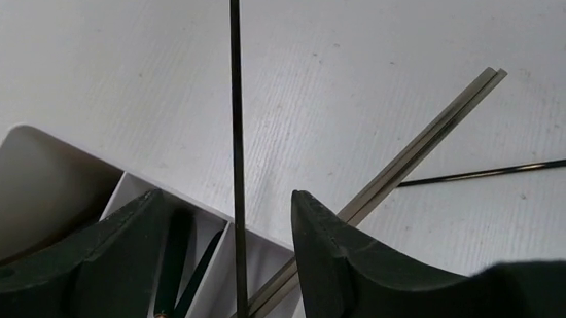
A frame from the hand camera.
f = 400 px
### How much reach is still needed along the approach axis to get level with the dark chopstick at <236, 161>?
0.099 meters.

